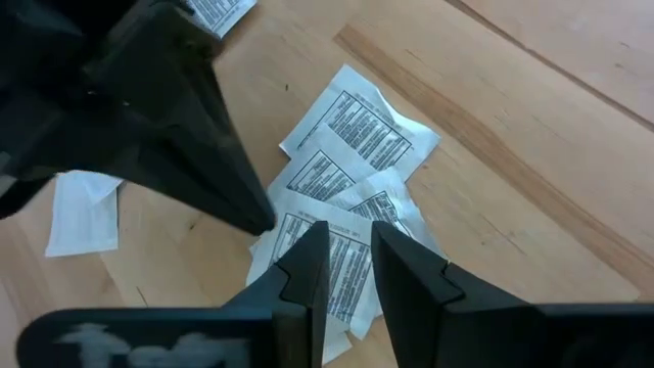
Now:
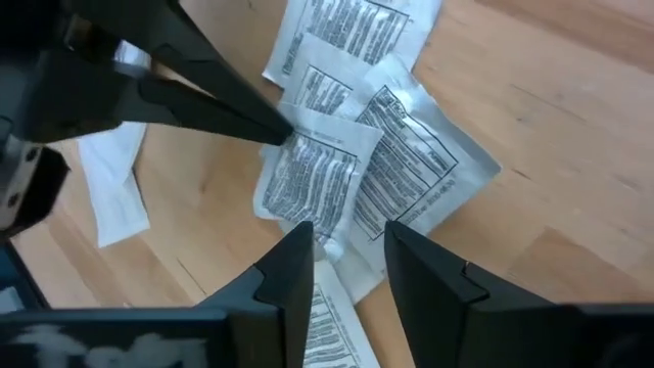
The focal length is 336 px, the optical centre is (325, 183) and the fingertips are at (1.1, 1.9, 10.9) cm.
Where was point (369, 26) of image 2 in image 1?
[380, 140]
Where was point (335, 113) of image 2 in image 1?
[335, 197]
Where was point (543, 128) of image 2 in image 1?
[498, 254]
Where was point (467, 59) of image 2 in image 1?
[451, 189]
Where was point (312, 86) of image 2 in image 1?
[318, 167]
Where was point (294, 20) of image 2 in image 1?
[320, 113]
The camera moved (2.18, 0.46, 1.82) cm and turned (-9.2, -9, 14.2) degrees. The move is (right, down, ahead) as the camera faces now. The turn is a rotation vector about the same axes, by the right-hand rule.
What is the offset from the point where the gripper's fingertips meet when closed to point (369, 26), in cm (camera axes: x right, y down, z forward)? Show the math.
In image 1: (380, 140)
Lens distortion: small
Corrected for the turn = (380, 140) rotated by (9.2, 9, -14.2) degrees = (418, 61)
Disparity in x = 418 - 369 = 49 px
Pixels from centre = 418 - 325 = 93 px
Depth = (focal length × move right - pixels from centre × move ahead) / disparity = (336 × 2.18 - 93 × 1.82) / 49 = (732.48 - 169.26) / 49 = 563.22 / 49 = 11.5 cm
Right of the camera = (x - centre x) × depth / focal length = (369 - 325) × 11.5 / 336 = 1.5 cm
Down from the camera = (y - centre y) × depth / focal length = (26 - 183) × 11.5 / 336 = -5.4 cm
Offset = (right, down, depth) - fingertips = (1.5, -5.4, 11.5) - (1.1, 1.9, 10.9) = (0.4, -7.3, 0.6) cm
Between the fingers? no
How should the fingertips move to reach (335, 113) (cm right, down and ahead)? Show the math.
In image 1: (335, 197)
Lens distortion: small
Corrected for the turn = (335, 197) rotated by (9.2, 9, -14.2) degrees = (385, 133)
Disparity in x = 385 - 335 = 50 px
Pixels from centre = 385 - 325 = 60 px
Depth = (focal length × move right - pixels from centre × move ahead) / disparity = (336 × 2.18 - 60 × 1.82) / 50 = (732.48 - 109.2) / 50 = 623.28 / 50 = 12.5 cm
Right of the camera = (x - centre x) × depth / focal length = (335 - 325) × 12.5 / 336 = 0.4 cm
Down from the camera = (y - centre y) × depth / focal length = (113 - 183) × 12.5 / 336 = -2.6 cm
Offset = (right, down, depth) - fingertips = (0.4, -2.6, 12.5) - (1.1, 1.9, 10.9) = (-0.7, -4.5, 1.6) cm
Between the fingers? no
